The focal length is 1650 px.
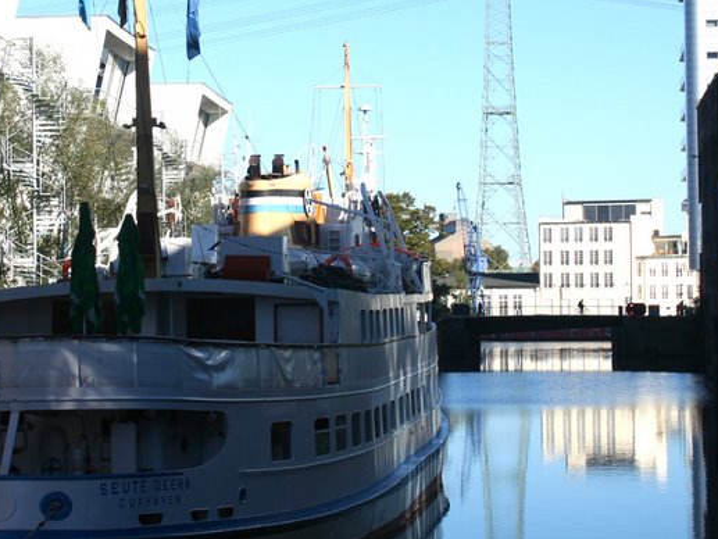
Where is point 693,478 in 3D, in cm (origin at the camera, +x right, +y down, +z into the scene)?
(932, 581, 4647)

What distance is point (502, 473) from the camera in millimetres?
48849

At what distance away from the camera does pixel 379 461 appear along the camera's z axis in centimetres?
3442

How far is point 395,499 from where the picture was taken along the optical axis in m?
35.3

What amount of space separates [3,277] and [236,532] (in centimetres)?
2974

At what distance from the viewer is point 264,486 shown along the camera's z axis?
26.7 m

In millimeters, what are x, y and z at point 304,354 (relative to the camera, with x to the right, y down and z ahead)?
(-949, 1489, 28847)

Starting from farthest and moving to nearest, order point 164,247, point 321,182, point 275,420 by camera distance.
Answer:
point 321,182
point 164,247
point 275,420

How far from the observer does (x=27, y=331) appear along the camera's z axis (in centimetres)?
2903

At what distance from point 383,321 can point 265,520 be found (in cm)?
1119

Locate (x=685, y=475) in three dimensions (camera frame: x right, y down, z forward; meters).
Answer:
(9.23, 5.82, 47.19)

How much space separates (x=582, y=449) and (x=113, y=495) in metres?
33.6

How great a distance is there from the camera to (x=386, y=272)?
41.0 meters

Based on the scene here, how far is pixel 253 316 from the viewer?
97.2ft

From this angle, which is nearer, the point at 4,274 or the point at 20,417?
the point at 20,417

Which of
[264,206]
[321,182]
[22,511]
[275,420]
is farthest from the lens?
[321,182]

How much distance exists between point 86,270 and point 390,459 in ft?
41.8

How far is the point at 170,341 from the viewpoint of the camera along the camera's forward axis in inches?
953

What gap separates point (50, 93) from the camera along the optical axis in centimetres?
5640

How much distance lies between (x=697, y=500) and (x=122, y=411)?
21646 millimetres

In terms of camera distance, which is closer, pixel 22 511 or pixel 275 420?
pixel 22 511

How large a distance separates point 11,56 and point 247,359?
3066cm
